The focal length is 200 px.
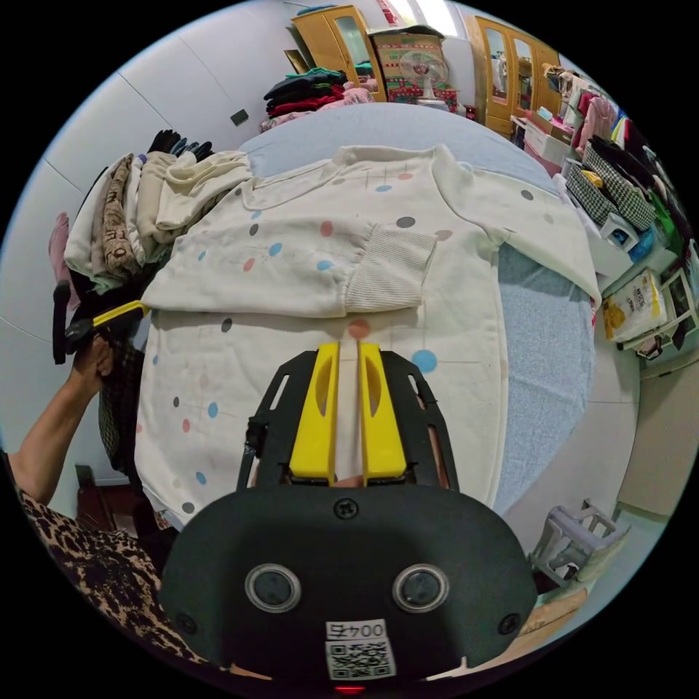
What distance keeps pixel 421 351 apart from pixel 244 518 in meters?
0.144

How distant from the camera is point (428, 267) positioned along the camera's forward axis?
15.7cm

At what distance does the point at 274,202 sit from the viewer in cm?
24.8

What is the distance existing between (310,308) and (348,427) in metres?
0.102

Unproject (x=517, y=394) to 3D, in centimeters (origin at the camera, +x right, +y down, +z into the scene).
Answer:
(13.4, 3.0, 12.9)

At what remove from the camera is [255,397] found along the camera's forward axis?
0.585 feet

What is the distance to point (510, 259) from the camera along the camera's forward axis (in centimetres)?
15.1

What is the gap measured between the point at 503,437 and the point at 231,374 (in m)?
0.252

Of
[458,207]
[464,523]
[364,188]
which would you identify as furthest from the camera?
[364,188]

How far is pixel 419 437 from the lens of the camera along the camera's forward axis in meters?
0.070

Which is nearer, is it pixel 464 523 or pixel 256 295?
pixel 464 523

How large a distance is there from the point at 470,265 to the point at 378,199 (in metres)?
0.135

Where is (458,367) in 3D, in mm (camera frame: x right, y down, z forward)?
(80, 8, 138)

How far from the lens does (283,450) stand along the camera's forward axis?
65 mm

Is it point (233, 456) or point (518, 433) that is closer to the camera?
point (518, 433)

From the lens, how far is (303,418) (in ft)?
0.252

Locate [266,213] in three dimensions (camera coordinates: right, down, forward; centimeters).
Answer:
(-12.4, -21.1, 24.2)

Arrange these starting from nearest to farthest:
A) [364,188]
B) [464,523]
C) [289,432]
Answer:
[464,523] → [289,432] → [364,188]

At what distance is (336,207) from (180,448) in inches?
14.39

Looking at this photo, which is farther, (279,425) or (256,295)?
(256,295)

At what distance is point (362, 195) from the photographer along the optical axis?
20.3cm

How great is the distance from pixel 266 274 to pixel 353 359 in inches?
5.47

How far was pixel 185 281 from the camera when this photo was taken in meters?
0.254
